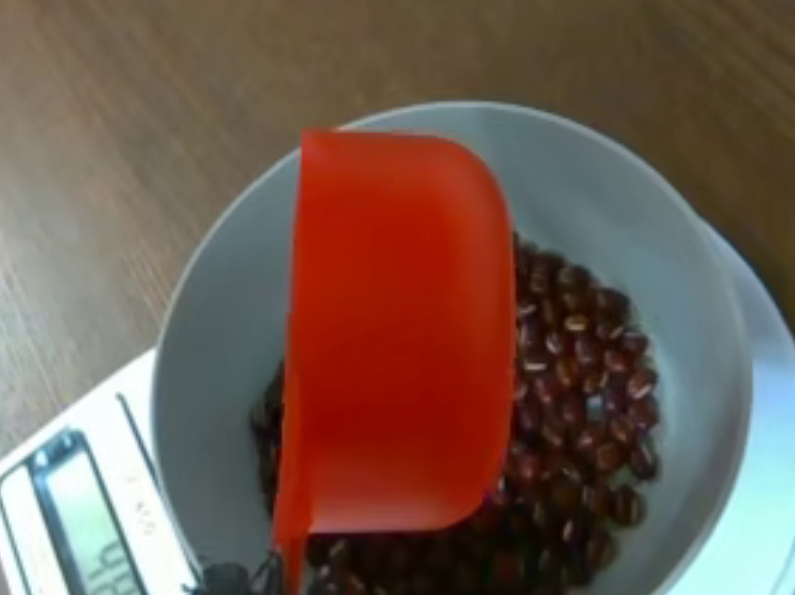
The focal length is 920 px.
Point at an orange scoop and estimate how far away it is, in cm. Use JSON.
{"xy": [398, 367], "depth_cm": 9.9}
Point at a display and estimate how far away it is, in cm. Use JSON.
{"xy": [91, 534], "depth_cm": 27.0}
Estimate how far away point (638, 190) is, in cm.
18.6
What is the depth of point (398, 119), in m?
0.203
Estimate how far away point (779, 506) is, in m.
0.193
